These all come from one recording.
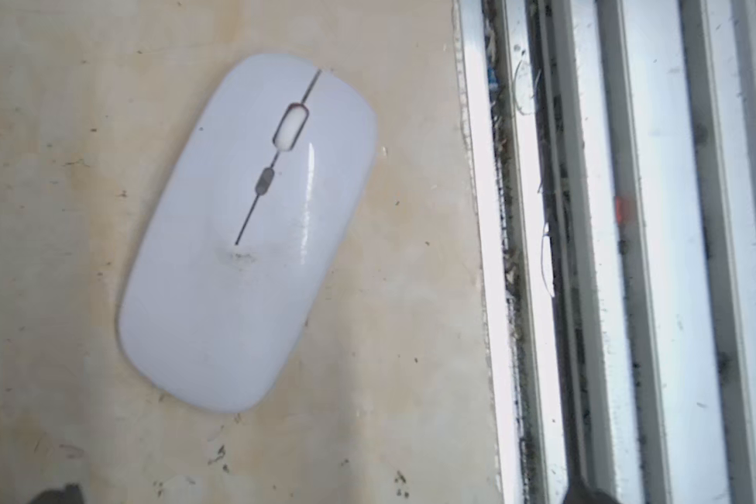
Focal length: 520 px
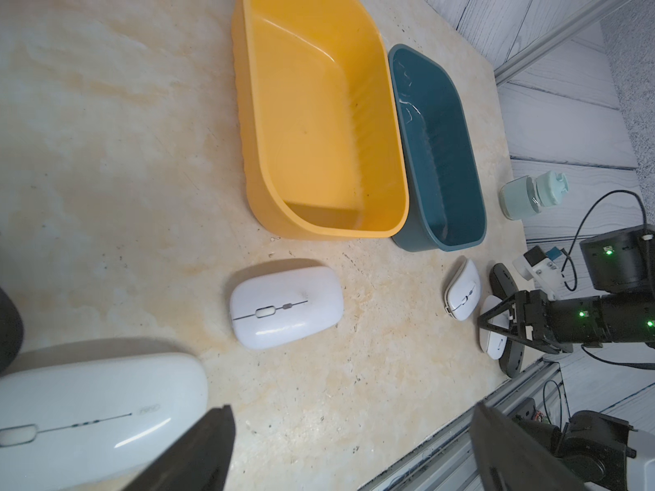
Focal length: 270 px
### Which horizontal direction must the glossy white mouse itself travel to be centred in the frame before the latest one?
Right.

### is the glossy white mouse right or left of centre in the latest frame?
Right.

